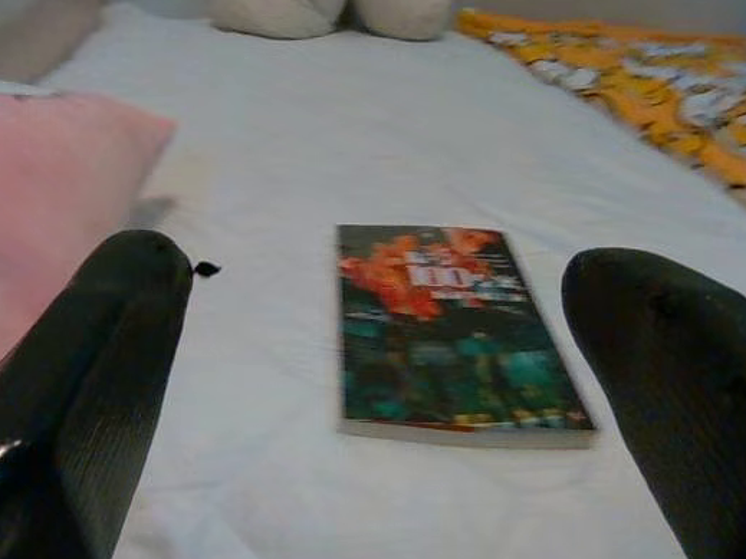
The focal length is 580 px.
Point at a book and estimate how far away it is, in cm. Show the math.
Pixel: (453, 361)
Endpoints: (341, 336), (549, 336)
Size in the image = 549 − 341 = 208 px
True size ≈ 14.1 cm
Distance from the camera = focal length × true size / size in the image = 580 × 14.1 / 208 = 39.3 cm
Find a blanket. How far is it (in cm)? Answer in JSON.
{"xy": [712, 99], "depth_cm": 94.8}
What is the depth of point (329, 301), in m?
0.411
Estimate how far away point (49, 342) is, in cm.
6.5
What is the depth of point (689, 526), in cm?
7.4
